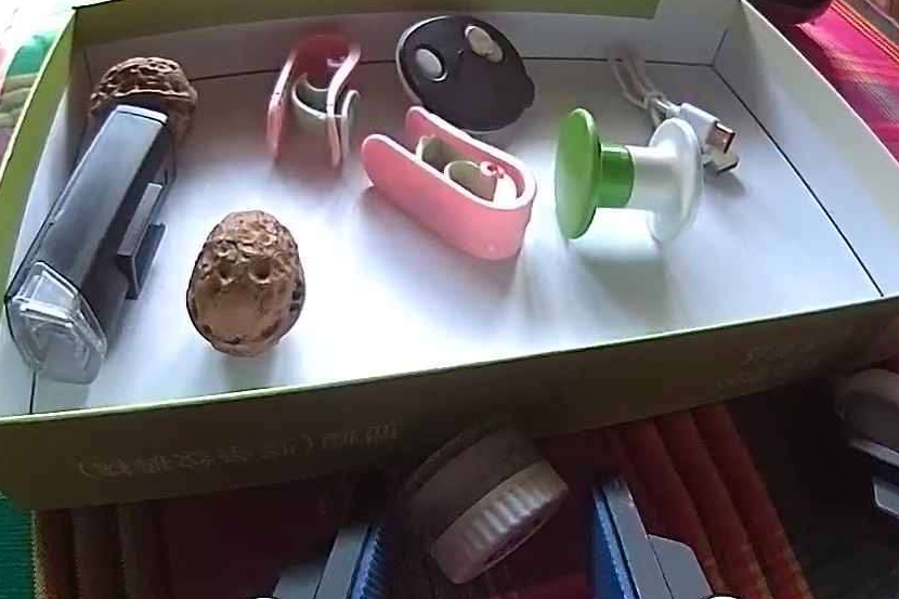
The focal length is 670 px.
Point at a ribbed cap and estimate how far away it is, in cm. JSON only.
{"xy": [490, 499], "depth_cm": 10.5}
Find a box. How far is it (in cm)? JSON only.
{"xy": [380, 437], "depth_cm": 11.6}
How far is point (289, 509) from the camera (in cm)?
12.3
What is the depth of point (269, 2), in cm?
18.3
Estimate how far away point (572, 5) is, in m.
0.21
